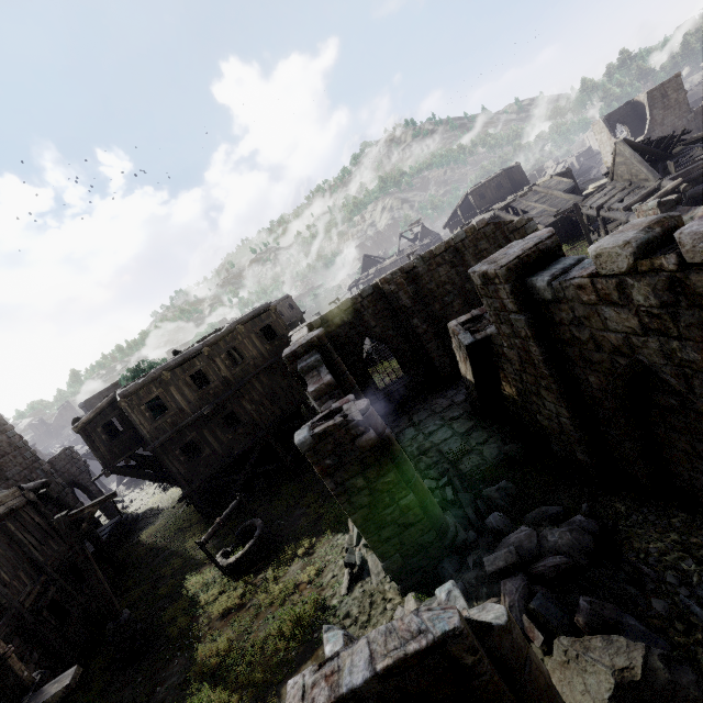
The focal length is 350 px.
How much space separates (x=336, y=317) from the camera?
1669 centimetres

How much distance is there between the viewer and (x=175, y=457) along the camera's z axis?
1741 cm

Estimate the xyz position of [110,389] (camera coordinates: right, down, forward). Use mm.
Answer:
(-27566, 4333, 40188)

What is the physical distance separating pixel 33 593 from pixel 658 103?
62.5m

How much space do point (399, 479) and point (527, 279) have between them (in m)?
4.59

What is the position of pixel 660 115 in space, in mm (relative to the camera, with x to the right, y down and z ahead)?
(34280, -26121, 38969)

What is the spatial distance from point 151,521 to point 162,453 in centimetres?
915

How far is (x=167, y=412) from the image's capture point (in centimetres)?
1745

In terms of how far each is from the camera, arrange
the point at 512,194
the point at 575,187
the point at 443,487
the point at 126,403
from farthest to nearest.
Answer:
the point at 512,194 → the point at 575,187 → the point at 126,403 → the point at 443,487

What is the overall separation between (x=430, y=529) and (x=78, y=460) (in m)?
32.0

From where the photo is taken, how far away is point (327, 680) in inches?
86.0

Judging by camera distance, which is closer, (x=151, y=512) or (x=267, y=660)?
(x=267, y=660)

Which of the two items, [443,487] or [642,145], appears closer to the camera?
[443,487]

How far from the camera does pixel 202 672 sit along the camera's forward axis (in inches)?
330

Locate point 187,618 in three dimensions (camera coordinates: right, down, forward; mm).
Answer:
(-5106, 8317, 10930)

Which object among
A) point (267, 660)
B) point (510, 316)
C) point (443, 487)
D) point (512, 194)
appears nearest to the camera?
point (510, 316)

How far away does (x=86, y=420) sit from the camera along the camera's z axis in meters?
17.7

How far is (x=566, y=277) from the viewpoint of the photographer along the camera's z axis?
579 cm

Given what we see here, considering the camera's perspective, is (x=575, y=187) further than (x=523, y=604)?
Yes

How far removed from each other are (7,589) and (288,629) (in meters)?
8.97

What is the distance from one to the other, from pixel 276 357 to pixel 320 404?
10.8 meters

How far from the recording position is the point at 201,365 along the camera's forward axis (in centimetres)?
1842

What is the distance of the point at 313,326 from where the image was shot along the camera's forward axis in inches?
644
